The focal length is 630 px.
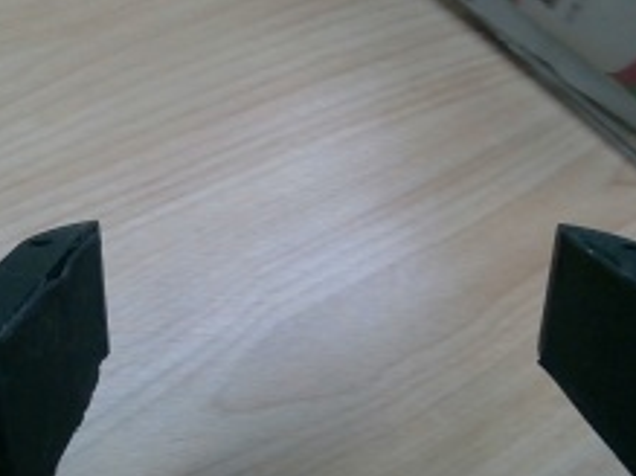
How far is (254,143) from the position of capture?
177 millimetres

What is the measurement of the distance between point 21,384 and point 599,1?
0.569 feet

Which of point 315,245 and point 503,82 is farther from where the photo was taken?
point 503,82

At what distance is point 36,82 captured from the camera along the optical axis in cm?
18.1

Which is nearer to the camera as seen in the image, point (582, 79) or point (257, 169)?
point (257, 169)

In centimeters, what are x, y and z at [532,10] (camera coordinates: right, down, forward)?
(6.5, -6.9, 19.5)

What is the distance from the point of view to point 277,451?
0.13 meters

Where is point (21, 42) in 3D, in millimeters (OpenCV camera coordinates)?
(-94, -62, 191)

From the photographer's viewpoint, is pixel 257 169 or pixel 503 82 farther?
pixel 503 82

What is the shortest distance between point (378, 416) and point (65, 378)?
75 mm

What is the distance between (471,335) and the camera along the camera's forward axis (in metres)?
0.15

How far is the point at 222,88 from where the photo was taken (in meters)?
0.19

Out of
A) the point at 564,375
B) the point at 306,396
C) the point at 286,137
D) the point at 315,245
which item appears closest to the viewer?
the point at 564,375

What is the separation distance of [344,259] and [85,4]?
12.8 centimetres

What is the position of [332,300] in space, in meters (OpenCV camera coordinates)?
(0.003, 0.015, 0.151)

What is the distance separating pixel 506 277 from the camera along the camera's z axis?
0.16 metres

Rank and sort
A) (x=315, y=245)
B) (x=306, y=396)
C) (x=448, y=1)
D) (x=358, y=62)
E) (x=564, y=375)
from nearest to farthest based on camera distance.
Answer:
(x=564, y=375)
(x=306, y=396)
(x=315, y=245)
(x=358, y=62)
(x=448, y=1)

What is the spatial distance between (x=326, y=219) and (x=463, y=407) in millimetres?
57

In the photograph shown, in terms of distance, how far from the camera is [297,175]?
0.17 meters

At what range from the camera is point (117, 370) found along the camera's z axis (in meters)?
0.14

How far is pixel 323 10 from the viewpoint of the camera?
0.22 metres

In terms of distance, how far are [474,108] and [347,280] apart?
0.08 meters

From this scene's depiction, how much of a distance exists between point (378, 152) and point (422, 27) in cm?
6.2
